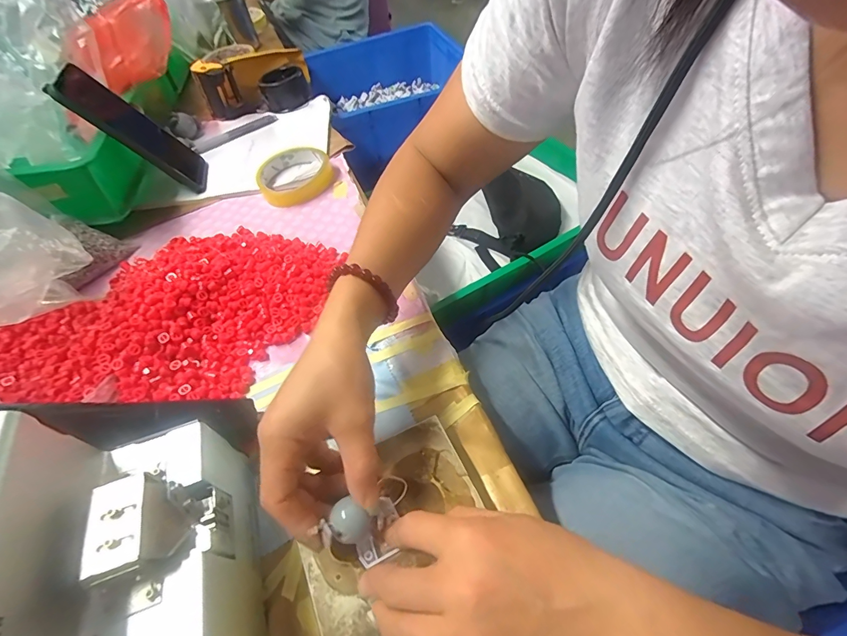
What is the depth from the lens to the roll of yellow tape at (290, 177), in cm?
53.2
